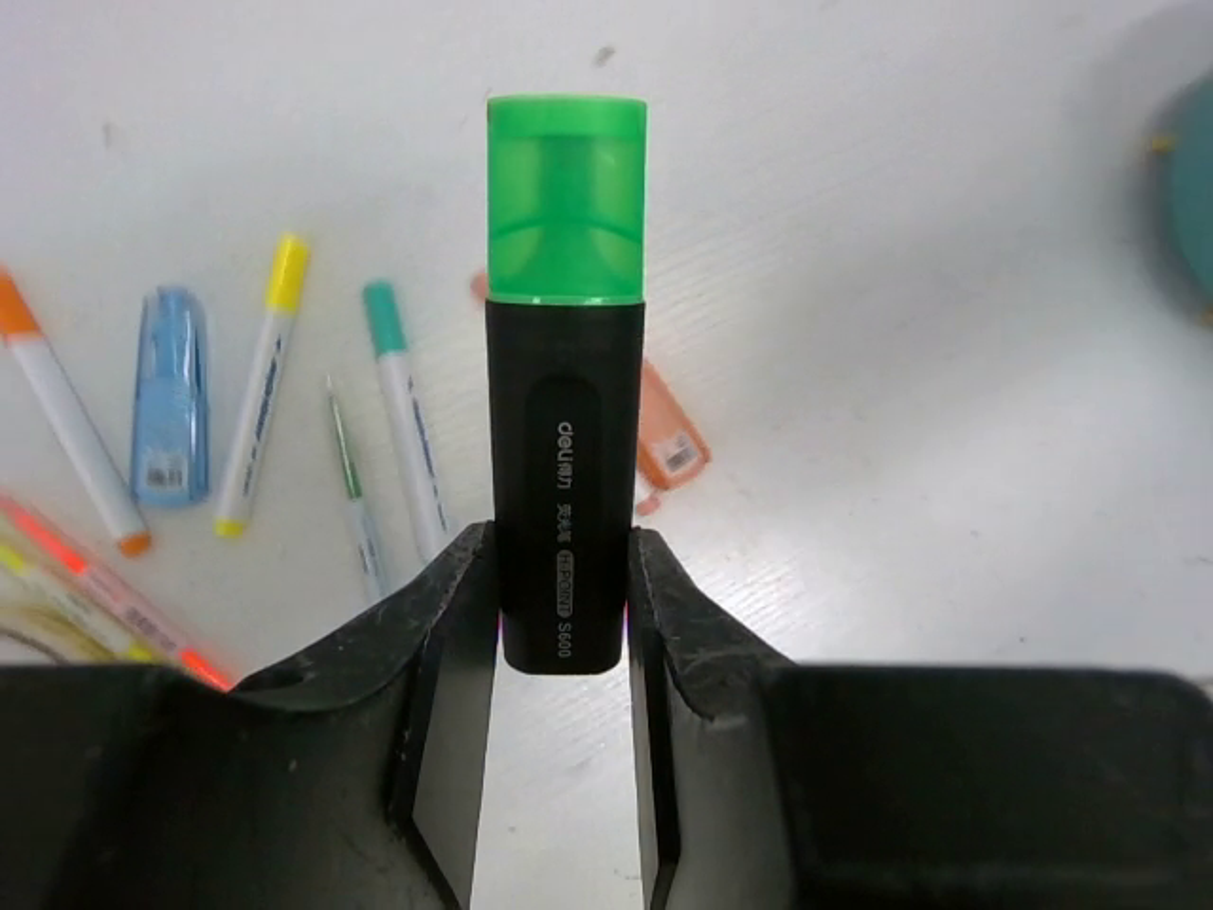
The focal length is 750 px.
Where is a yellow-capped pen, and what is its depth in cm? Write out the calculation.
Pixel: (285, 289)
Edge pixels: (227, 538), (295, 238)
Apparent size = sqrt((295 - 227)**2 + (538 - 238)**2) = 308 px
Physical size ~ 12.3 cm
Depth = focal length * physical size / apparent size = 750 * 12.3 / 308 = 30.0 cm
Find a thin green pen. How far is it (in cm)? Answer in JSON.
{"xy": [361, 520], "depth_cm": 30.1}
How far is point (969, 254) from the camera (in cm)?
34.9
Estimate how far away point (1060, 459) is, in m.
0.352
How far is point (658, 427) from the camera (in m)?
0.312
